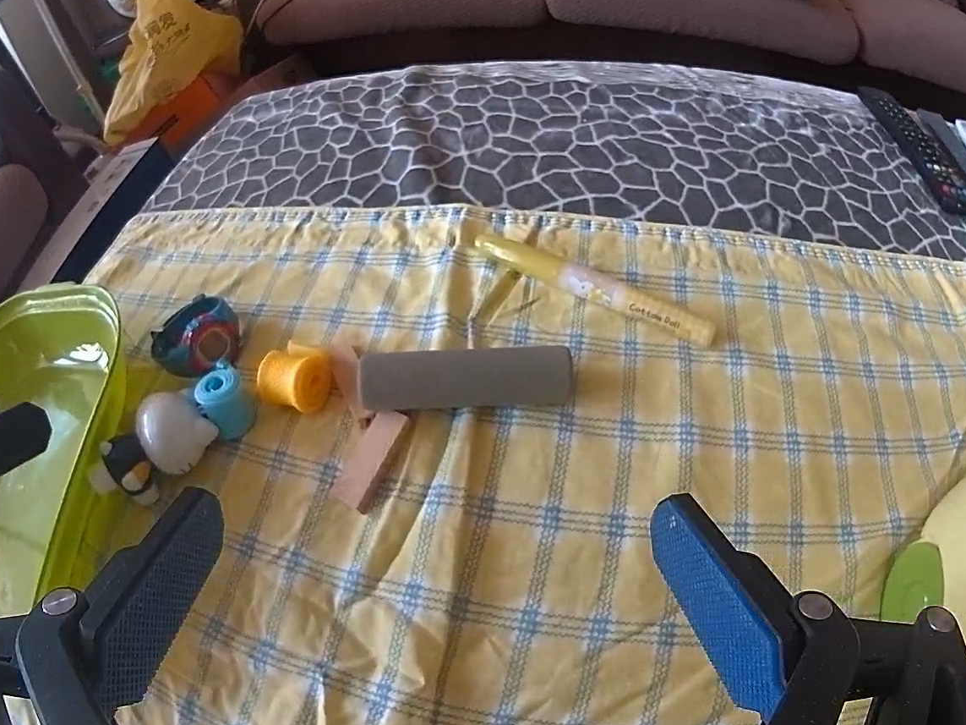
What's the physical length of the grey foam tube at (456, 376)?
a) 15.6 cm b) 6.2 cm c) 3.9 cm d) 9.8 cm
d) 9.8 cm
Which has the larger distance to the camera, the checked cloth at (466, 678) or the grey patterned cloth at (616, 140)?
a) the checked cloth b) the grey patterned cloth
b) the grey patterned cloth
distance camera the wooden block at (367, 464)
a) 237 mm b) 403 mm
a) 237 mm
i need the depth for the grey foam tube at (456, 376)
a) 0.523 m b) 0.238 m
b) 0.238 m
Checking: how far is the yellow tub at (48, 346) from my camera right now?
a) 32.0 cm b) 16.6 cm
a) 32.0 cm
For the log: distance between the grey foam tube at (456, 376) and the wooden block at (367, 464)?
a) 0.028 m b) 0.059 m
b) 0.059 m
